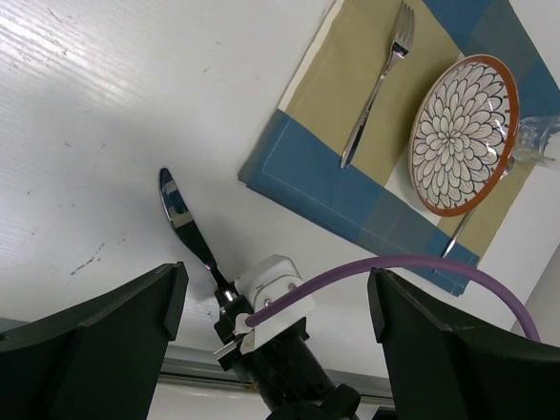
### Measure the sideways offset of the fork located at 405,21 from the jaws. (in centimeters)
13.1 cm right

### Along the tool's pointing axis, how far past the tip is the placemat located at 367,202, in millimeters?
251 mm

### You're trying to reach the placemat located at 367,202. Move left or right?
right

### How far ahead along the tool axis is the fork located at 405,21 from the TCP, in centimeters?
36.1 cm

